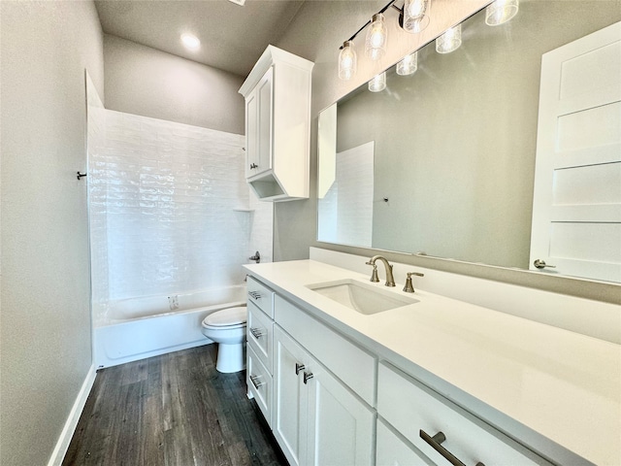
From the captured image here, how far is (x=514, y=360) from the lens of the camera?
1.74 ft

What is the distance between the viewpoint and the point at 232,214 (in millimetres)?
2959

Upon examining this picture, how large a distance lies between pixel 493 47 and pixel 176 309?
3082 mm

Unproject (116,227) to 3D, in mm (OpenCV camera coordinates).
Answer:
(-1856, -51, 2365)

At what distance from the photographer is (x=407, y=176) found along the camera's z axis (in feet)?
3.98

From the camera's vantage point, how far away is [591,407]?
15.7 inches

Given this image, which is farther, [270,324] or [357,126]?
[357,126]

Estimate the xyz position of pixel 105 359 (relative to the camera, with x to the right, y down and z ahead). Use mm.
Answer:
(-1630, 1006, 1959)

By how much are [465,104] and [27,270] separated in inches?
71.7

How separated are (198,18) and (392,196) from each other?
221 cm

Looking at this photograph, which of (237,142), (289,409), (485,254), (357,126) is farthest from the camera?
(237,142)

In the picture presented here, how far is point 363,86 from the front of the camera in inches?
55.6

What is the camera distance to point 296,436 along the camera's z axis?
1.01m

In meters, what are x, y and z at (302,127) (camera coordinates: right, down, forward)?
(-0.06, -0.76, 1.79)

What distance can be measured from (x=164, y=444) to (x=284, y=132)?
1.94 metres

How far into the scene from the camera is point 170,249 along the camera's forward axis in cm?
263

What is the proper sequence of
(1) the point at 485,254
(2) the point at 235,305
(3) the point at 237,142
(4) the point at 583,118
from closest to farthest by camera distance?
(4) the point at 583,118 → (1) the point at 485,254 → (2) the point at 235,305 → (3) the point at 237,142

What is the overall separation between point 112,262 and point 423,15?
296 centimetres

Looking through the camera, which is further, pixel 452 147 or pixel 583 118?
pixel 452 147

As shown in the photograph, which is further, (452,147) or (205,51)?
(205,51)

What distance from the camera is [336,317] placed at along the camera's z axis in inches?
28.9

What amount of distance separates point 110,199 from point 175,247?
0.72 m

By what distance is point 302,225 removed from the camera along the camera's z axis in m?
1.97
